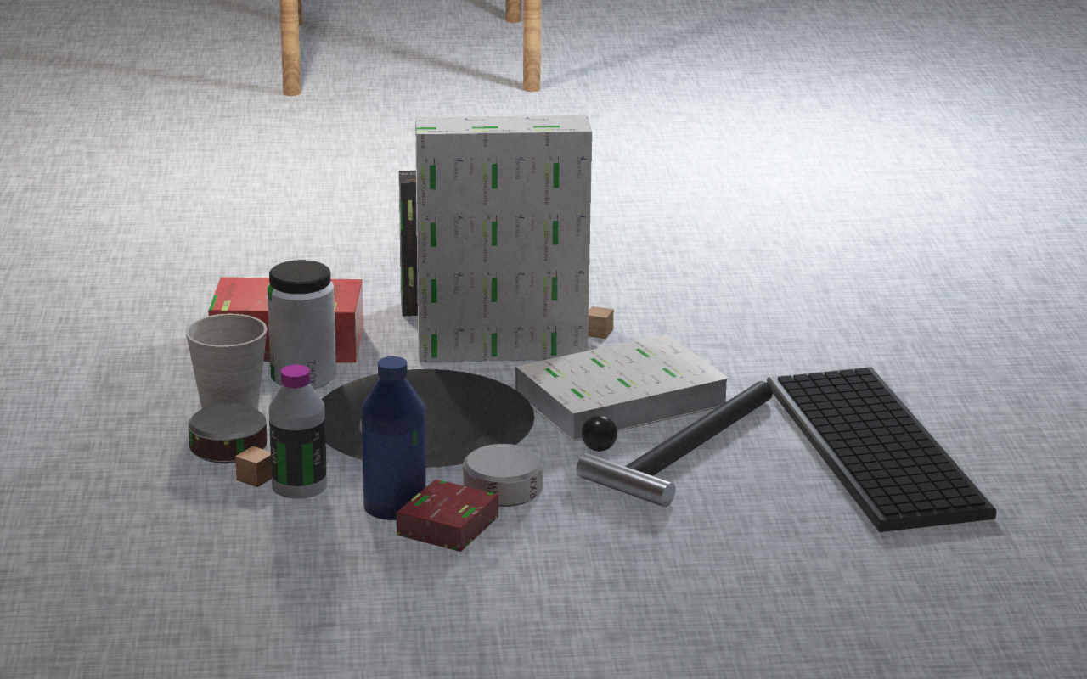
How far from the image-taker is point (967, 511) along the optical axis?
2.419 m

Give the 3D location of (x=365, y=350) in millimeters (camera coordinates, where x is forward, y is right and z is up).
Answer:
(2800, -214, -13)

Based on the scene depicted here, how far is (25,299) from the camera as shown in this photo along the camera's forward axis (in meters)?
2.928

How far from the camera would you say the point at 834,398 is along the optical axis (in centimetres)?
265.3

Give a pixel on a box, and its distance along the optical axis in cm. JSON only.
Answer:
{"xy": [447, 515], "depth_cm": 236.9}

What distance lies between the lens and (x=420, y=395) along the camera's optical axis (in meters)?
2.676

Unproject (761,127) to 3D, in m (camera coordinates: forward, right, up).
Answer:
(3.555, 0.332, 0.323)

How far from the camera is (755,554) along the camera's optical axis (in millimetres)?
2359

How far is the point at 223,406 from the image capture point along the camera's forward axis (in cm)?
257.5

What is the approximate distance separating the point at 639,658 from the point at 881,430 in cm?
52.9

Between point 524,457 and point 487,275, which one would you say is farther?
point 487,275

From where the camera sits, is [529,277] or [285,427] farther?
[529,277]

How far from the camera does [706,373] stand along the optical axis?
8.758 feet

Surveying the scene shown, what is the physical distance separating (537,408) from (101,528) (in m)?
0.530

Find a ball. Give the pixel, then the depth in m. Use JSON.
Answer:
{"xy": [599, 433], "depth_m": 2.540}

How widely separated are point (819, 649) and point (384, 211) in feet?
4.009

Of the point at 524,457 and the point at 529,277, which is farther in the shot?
the point at 529,277

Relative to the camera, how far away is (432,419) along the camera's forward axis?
262.1 cm

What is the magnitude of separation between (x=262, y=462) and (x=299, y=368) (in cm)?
11.8
